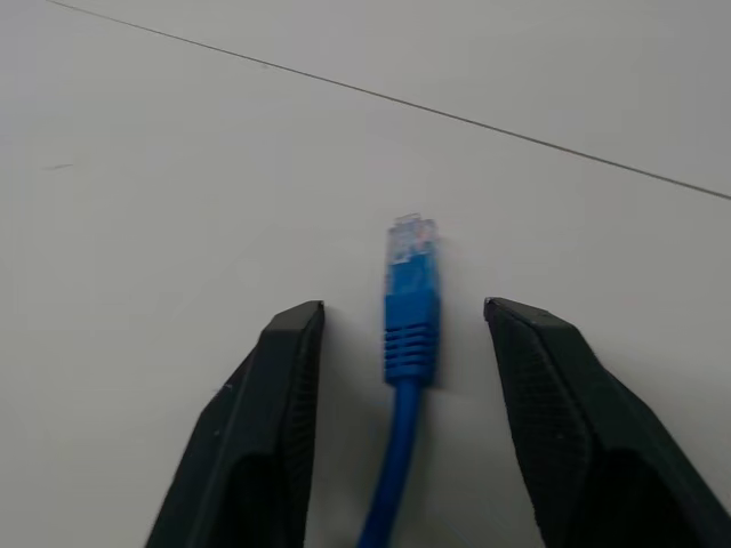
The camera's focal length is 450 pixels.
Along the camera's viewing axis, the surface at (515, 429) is 7.9 cm out.
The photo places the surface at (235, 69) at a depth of 18.2 cm.
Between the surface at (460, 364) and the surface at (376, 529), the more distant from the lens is the surface at (460, 364).
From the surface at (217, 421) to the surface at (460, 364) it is 5.5 cm.
